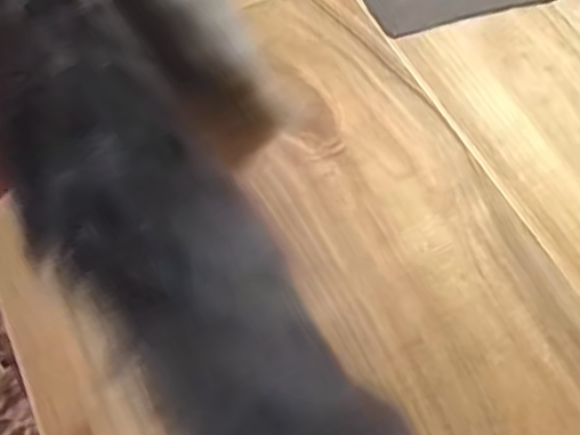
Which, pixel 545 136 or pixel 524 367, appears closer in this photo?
pixel 524 367

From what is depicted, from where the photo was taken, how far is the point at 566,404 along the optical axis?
570mm

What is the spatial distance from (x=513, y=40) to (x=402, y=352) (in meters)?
0.360

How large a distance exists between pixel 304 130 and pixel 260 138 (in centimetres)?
28.1

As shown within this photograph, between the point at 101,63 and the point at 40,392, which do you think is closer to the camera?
the point at 101,63

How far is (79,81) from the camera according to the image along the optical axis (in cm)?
25.5

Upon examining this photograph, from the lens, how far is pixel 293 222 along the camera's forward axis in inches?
25.14

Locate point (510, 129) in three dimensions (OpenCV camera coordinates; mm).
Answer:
(211, -84, 699)

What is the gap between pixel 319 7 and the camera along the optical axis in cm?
78.0

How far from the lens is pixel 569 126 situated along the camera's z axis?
0.694 m

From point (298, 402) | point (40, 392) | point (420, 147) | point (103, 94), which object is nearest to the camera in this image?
point (298, 402)

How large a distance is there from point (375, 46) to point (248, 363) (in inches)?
22.50

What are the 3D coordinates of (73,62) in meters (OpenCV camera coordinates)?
(-0.075, -0.054, 0.257)

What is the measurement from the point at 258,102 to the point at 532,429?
339 millimetres

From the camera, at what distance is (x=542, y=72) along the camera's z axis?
0.728m

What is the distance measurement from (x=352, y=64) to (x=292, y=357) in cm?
53.2

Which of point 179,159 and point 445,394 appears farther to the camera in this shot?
point 445,394

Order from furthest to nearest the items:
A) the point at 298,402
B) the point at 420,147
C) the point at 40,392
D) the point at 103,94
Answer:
the point at 420,147, the point at 40,392, the point at 103,94, the point at 298,402

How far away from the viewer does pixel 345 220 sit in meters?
0.649

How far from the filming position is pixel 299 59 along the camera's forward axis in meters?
0.733

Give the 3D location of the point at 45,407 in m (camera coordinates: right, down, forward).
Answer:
(-0.181, 0.140, 0.562)

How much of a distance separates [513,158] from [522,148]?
0.014 metres

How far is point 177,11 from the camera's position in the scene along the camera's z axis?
0.353 metres
